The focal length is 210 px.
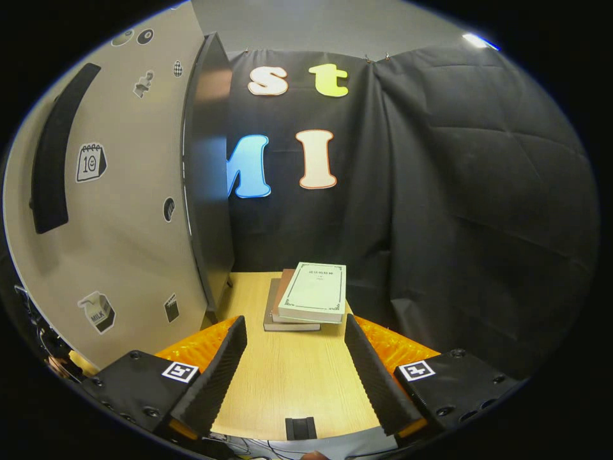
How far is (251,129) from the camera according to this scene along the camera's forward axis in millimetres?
734

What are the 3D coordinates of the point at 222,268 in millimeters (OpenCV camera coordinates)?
(-234, 120, 527)

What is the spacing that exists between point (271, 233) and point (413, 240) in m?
0.586

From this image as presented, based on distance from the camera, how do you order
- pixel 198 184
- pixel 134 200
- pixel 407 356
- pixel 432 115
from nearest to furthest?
pixel 407 356, pixel 134 200, pixel 198 184, pixel 432 115

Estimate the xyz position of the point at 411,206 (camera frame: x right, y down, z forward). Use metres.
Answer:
(0.412, -0.105, 0.721)

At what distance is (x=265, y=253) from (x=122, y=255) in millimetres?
716

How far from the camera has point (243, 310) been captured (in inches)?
22.61

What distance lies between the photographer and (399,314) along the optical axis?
0.717 metres

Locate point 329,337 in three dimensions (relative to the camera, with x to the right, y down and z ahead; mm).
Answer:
(65, 323, 476)

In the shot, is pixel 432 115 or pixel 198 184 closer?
pixel 198 184

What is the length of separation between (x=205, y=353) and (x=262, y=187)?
78.2 centimetres

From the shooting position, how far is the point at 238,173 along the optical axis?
2.494 feet

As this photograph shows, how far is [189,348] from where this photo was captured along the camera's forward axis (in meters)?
0.079

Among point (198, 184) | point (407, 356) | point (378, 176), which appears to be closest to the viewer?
point (407, 356)

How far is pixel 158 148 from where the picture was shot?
0.219m

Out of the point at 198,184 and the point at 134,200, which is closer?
the point at 134,200

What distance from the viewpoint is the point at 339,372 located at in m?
0.352

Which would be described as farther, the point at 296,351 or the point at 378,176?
the point at 378,176

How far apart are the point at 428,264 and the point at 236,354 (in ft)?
2.588

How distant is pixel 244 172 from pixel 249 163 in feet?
0.156

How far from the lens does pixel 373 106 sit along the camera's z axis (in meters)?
0.753

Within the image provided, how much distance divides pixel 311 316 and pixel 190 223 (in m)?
0.360

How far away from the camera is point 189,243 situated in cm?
35.5
